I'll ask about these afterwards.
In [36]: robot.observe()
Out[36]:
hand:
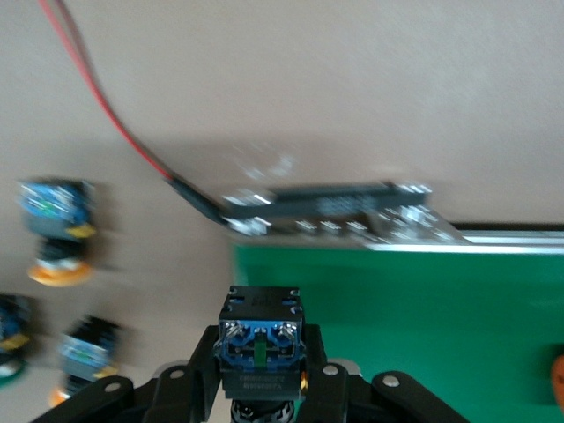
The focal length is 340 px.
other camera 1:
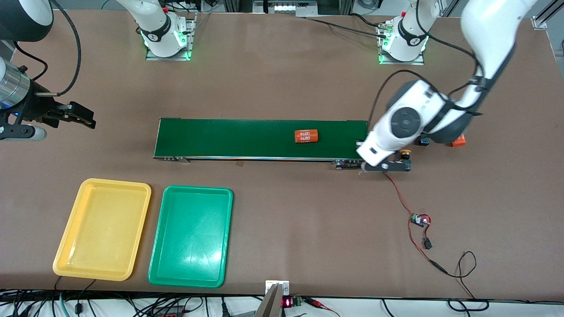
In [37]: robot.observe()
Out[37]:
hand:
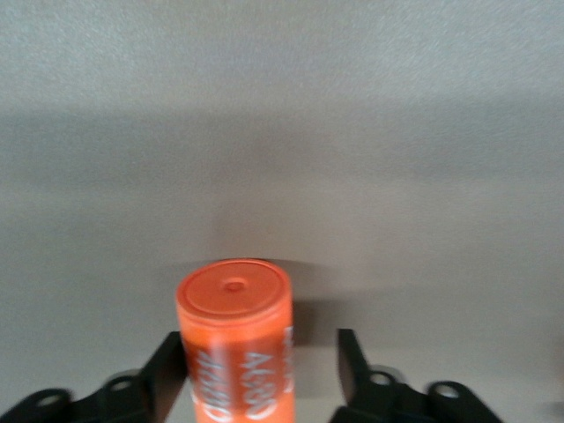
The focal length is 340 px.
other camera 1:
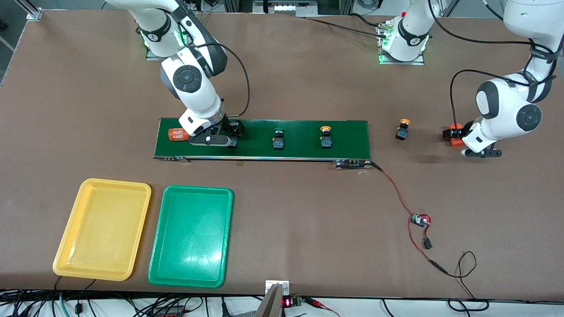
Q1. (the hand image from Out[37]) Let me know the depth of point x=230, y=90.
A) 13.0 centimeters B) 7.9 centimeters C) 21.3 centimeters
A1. A) 13.0 centimeters

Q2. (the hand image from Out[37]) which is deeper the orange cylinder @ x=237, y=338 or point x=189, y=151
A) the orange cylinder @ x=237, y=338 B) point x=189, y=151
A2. B) point x=189, y=151

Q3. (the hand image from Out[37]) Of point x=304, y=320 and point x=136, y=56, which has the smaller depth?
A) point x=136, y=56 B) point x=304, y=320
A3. A) point x=136, y=56

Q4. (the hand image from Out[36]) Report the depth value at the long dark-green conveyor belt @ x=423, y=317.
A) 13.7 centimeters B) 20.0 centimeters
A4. B) 20.0 centimeters

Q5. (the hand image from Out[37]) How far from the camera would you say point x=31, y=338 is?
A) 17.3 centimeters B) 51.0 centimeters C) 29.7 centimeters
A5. A) 17.3 centimeters

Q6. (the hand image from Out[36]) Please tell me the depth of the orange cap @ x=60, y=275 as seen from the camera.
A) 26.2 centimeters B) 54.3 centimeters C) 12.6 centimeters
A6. A) 26.2 centimeters

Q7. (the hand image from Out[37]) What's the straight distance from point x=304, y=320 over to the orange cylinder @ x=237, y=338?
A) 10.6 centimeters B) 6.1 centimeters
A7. B) 6.1 centimeters

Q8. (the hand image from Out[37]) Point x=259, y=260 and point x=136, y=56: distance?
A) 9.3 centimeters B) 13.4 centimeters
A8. A) 9.3 centimeters

